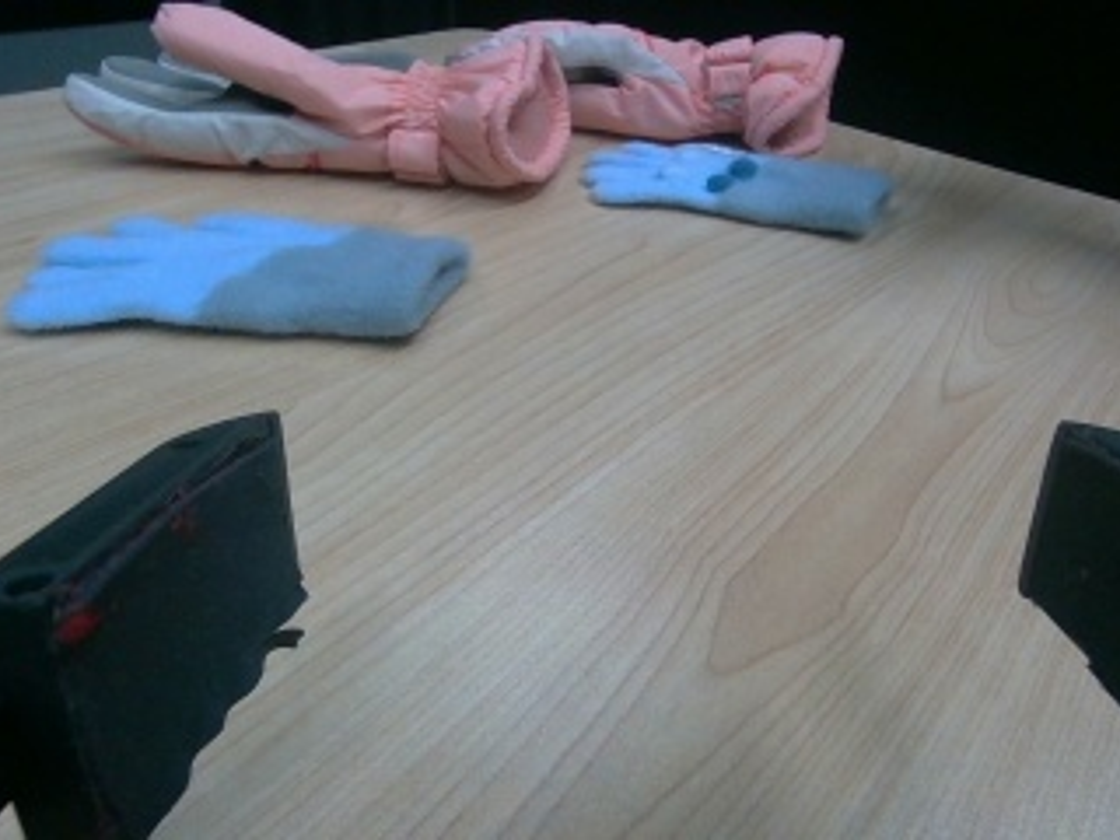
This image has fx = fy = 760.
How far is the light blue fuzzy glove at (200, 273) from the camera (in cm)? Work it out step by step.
True span ≈ 13.6 cm
Endpoints: (37, 270), (460, 279)
Span in pixels = √((460 - 37)² + (279 - 270)²) = 423 px
Distance from the camera = focal length × true span / span in pixels = 760 × 13.6 / 423 = 24.4 cm
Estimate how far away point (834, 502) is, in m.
0.191
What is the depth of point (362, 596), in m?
0.158
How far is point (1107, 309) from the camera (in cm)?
28.8
